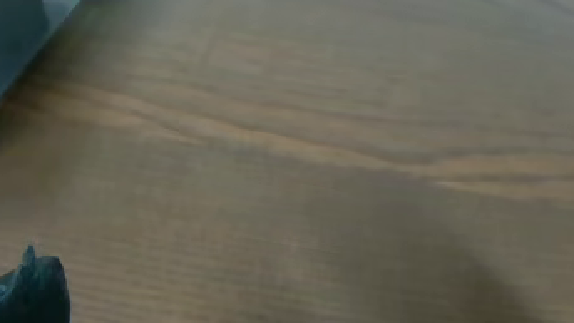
depth check: pixel <529, 305> beyond pixel <99, 66>? Write 1 for yes and 0 for no. -> 0
depth check: pixel <156, 22> beyond pixel <342, 134>? Write 1 for yes and 0 for no. -> 1
depth check: pixel <86, 131> beyond pixel <159, 290>? Write 1 for yes and 0 for no. -> 1
How far away from the viewer does pixel <507, 104> sit? -> 38.2 centimetres
